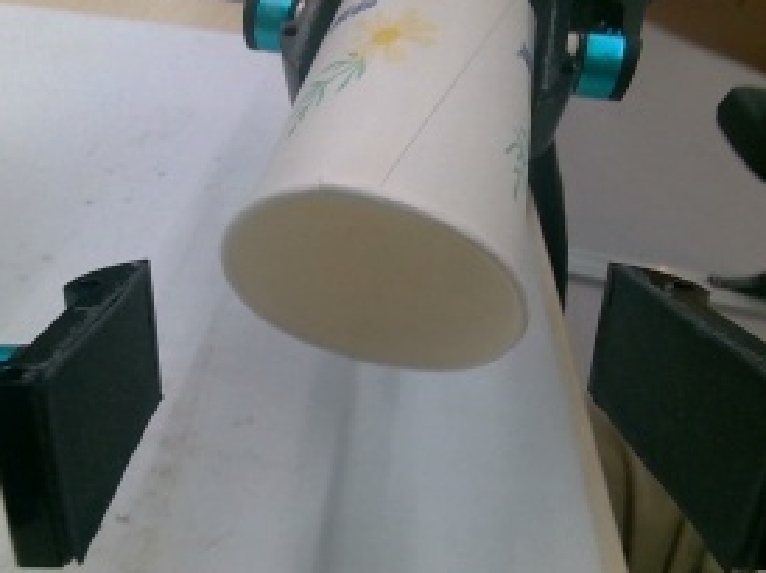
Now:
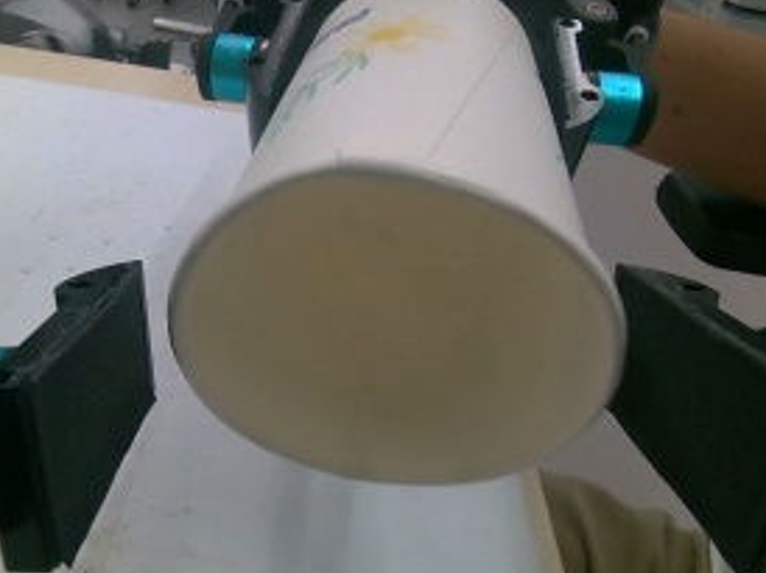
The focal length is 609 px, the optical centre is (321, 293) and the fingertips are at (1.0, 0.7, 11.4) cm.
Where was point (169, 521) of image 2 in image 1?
[234, 429]
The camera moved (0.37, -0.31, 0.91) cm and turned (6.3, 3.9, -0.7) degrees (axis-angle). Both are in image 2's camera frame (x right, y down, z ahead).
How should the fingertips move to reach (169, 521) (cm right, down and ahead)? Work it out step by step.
In image 1: (234, 429)
Lens distortion: small
With the camera's turn undone = (234, 429) rotated by (-6.3, -3.9, 0.7) degrees = (186, 502)
Disparity in y = 502 - 521 = -19 px
Pixels from centre = 502 - 293 = 209 px
Depth = (focal length · move down - pixels from centre · move ahead) / disparity = (609 · (-0.31) - 209 · 0.91) / (-19) = (-188.79 - 190.19) / (-19) = -378.98 / (-19) = 19.9 cm
Right of the camera = (x - centre x) · depth / focal length = (169 - 321) · 19.9 / 609 = -5.0 cm
Down from the camera = (y - centre y) · depth / focal length = (521 - 293) · 19.9 / 609 = 7.5 cm
From the fingertips = (right, down, depth) - fingertips = (-5.0, 7.5, 19.9) - (1.0, 0.7, 11.4) = (-6.0, 6.8, 8.5) cm
If I closed now, would that point be between the fingertips? no
